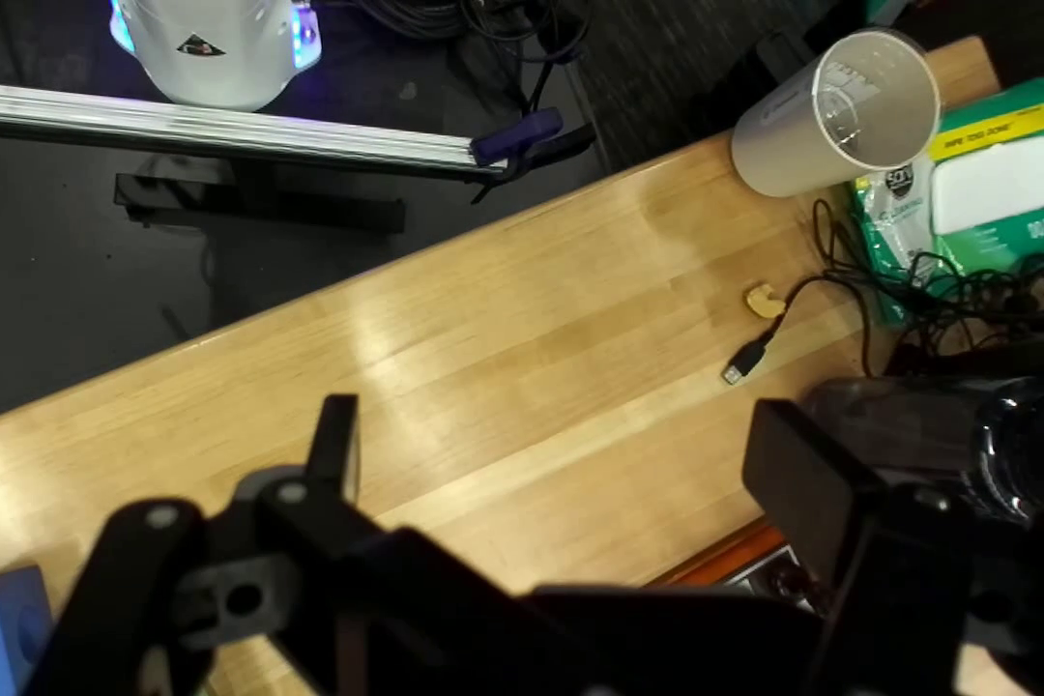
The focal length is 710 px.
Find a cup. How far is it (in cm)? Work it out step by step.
Position in the image: (844, 122)
Endpoints: (798, 72), (874, 170)
Apparent size = √((874 - 798)² + (170 - 72)²) = 124 px
Actual size ≈ 9.3 cm
Distance = focal length × actual size / apparent size = 710 × 9.3 / 124 = 53.3 cm
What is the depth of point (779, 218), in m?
0.610
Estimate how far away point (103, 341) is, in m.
1.492
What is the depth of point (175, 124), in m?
0.634
